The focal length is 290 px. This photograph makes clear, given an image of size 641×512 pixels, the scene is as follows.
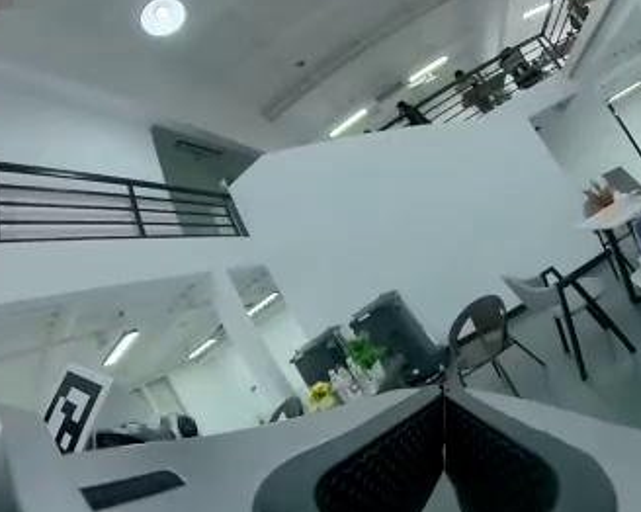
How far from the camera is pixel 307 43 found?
16.412 feet

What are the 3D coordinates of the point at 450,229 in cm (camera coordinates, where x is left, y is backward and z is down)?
(-142.7, -308.3, -29.9)

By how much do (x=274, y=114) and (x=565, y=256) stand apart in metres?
6.24

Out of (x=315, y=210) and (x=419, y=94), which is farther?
(x=419, y=94)

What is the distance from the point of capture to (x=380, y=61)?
5641mm

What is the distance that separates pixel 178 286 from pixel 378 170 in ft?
9.11

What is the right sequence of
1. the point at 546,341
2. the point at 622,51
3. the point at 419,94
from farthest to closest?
1. the point at 419,94
2. the point at 622,51
3. the point at 546,341

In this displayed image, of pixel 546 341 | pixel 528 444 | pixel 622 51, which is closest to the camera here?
pixel 528 444

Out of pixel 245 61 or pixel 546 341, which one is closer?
pixel 546 341

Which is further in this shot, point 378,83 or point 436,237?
point 378,83

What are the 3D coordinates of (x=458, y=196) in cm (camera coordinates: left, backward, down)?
(-150.7, -303.1, -68.6)

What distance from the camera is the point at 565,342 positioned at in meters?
1.55

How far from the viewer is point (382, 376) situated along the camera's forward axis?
1.82 meters

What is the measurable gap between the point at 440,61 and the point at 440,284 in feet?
17.80

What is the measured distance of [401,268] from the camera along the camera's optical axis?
3362 millimetres

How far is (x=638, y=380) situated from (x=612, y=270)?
6.037 ft

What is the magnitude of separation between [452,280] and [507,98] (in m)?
3.65

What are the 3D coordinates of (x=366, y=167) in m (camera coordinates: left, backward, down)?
(-0.512, -3.521, -1.079)

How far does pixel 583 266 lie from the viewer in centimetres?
246.1

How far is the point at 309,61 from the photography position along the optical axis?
5443mm

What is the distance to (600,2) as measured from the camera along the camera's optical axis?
5.599ft

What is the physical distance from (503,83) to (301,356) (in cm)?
542.3

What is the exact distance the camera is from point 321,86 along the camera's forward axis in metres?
6.01
